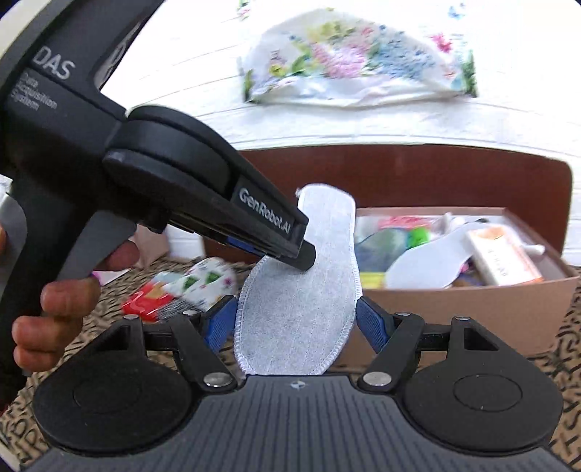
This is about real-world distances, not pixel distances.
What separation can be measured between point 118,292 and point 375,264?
0.509 metres

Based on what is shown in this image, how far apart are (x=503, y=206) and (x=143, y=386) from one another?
559 millimetres

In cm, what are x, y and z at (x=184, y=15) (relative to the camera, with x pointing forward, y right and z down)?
(45.3, -28.0, -53.9)

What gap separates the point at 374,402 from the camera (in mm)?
48

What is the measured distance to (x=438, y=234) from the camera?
370 millimetres

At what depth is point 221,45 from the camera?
469 mm

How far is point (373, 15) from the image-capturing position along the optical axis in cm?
31.8

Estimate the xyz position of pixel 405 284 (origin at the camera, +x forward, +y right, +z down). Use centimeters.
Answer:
(27.3, 11.5, 5.2)

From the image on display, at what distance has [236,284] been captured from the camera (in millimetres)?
478

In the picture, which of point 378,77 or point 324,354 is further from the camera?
point 378,77

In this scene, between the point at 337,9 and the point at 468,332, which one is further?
the point at 337,9

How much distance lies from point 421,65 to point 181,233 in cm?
65.2

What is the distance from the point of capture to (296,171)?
508mm

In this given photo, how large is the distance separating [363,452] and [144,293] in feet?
1.690

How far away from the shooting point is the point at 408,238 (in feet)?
1.131

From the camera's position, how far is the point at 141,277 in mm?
542

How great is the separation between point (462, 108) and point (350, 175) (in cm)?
26.3

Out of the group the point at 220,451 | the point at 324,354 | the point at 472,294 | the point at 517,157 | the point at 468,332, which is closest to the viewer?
the point at 220,451

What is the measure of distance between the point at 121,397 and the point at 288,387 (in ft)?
0.127

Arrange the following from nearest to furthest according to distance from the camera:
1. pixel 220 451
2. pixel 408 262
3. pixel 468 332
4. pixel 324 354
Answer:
pixel 220 451 → pixel 468 332 → pixel 324 354 → pixel 408 262

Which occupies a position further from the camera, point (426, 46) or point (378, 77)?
point (378, 77)

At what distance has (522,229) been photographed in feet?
1.059

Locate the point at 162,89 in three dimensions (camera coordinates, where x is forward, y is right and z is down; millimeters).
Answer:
(536, -334, -360)
